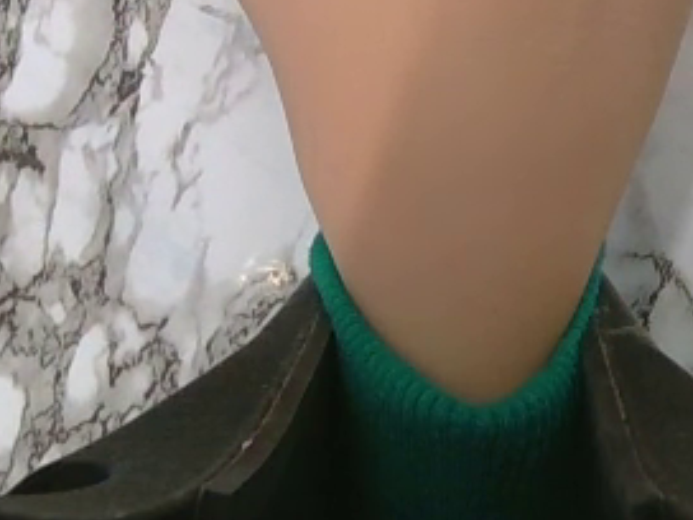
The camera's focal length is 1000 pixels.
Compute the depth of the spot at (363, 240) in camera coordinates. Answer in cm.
11.6 cm
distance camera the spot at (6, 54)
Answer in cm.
24.2 cm
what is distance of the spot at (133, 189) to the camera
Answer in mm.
235 mm
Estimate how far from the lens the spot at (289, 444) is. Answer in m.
0.098 m
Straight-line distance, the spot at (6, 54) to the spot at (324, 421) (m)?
0.161 m
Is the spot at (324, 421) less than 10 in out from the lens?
Yes
